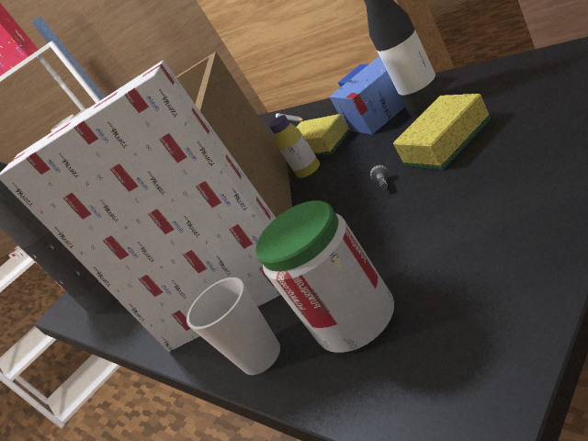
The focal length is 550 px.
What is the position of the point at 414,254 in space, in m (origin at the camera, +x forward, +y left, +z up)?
(0.591, -0.129, -0.037)

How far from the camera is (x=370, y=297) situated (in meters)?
0.508

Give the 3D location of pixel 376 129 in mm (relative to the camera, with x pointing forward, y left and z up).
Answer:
(873, -130, 144)

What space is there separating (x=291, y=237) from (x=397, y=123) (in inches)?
17.05

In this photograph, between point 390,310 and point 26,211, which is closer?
point 390,310

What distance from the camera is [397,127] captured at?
2.778ft

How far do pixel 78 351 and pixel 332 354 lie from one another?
2.054 meters

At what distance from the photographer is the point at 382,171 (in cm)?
73.4

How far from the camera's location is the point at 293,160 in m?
0.870

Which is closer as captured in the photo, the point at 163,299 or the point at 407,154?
the point at 163,299

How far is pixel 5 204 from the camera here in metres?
0.805

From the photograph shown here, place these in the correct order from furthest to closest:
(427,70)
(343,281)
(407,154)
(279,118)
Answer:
(279,118), (427,70), (407,154), (343,281)

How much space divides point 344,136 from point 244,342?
1.527 ft

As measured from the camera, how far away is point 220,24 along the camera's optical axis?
216.6 cm

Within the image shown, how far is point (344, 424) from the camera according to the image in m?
0.469

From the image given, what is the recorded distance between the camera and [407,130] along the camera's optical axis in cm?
72.8

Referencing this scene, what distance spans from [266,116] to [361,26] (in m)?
0.754
